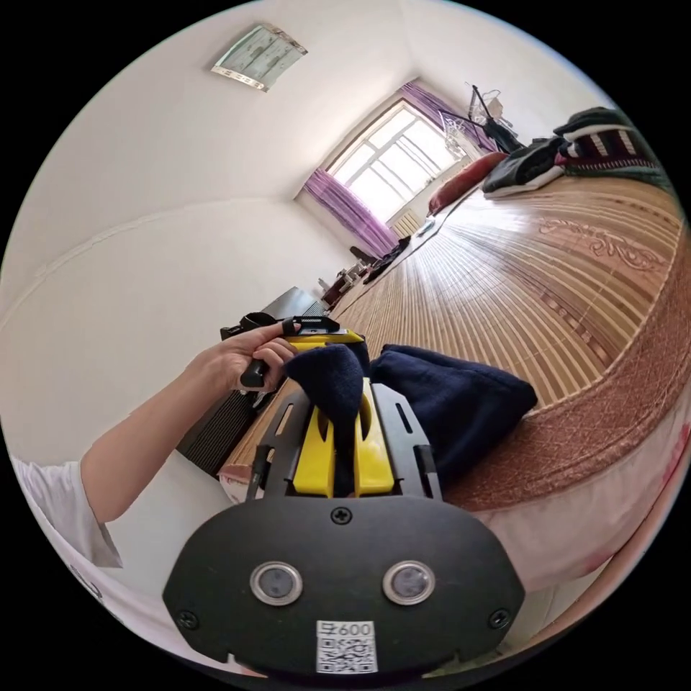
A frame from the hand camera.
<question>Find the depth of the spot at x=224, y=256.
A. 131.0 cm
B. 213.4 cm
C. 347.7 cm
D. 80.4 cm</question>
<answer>B</answer>
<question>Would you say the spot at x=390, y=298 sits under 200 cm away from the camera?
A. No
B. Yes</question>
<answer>B</answer>
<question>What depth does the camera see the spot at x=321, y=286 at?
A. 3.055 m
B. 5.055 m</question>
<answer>A</answer>
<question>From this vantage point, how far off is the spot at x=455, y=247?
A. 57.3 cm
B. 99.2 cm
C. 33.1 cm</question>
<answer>A</answer>
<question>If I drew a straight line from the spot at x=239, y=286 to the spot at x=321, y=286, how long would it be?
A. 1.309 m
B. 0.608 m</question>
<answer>A</answer>
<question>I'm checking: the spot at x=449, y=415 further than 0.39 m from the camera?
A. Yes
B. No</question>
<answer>B</answer>
